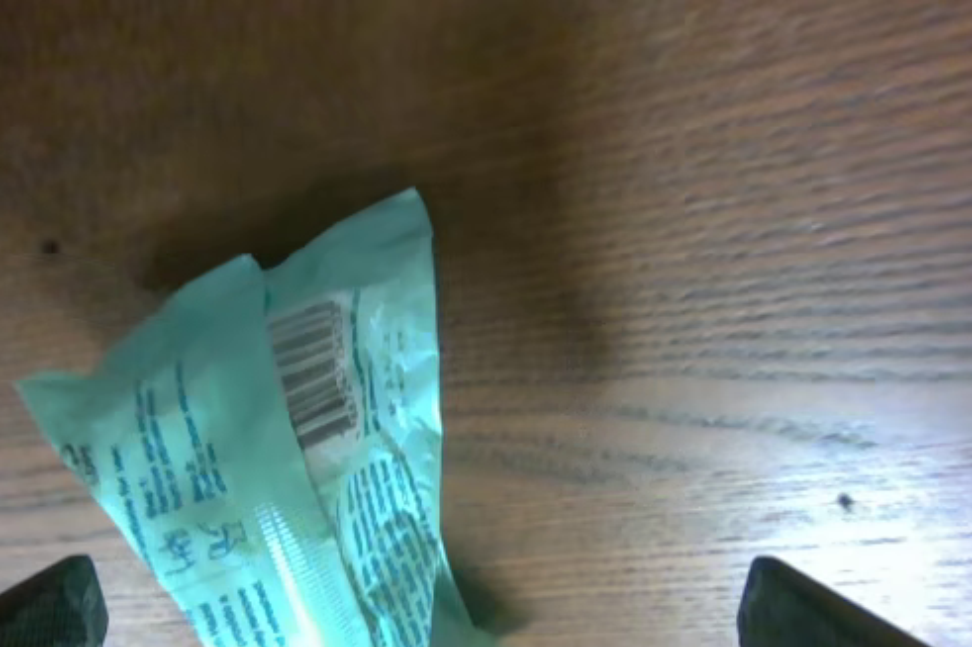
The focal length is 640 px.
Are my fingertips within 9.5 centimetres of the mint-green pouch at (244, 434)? yes
